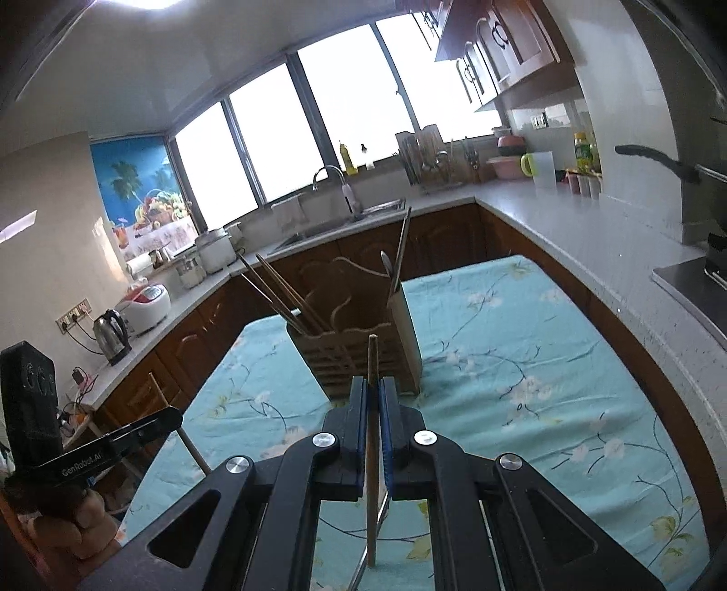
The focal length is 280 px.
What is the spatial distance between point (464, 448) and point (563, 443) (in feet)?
0.363

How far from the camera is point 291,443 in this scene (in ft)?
1.152

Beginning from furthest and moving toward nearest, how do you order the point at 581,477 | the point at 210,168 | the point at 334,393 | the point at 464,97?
the point at 210,168
the point at 464,97
the point at 334,393
the point at 581,477

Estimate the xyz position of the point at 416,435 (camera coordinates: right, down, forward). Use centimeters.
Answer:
(1.5, 3.9, 8.1)

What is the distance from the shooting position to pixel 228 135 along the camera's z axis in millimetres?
1751

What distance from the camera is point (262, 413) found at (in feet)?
1.394

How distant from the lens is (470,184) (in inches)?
57.73

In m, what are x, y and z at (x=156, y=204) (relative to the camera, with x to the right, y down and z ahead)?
(-1.719, -0.869, 1.648)

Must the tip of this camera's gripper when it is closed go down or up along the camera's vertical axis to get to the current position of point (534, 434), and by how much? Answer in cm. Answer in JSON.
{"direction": "down", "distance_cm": 9.4}

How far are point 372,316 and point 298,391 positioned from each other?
190 mm

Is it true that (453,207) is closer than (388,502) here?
No

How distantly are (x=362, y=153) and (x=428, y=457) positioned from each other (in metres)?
1.967

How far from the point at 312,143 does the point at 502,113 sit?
4.611 ft

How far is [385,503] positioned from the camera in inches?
9.24

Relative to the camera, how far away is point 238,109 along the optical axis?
1650 millimetres

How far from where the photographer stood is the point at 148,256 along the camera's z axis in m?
1.461

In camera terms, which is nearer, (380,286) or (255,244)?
(380,286)

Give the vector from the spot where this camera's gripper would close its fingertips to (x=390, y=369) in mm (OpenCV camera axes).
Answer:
(25, 37, 222)

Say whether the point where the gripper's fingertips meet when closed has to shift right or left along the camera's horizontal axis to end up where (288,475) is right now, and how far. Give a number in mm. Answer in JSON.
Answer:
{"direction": "left", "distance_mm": 22}

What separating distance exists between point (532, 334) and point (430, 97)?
190.4 cm

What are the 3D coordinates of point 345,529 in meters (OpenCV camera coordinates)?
(-0.024, 0.220, 0.220)

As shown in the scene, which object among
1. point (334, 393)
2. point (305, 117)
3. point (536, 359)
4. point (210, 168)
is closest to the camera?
point (536, 359)

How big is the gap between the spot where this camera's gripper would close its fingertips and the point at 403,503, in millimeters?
189

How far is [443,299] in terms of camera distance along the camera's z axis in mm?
549

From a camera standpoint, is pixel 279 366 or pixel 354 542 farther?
pixel 279 366

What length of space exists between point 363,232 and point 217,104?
6.111ft

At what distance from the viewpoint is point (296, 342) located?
36.3 centimetres
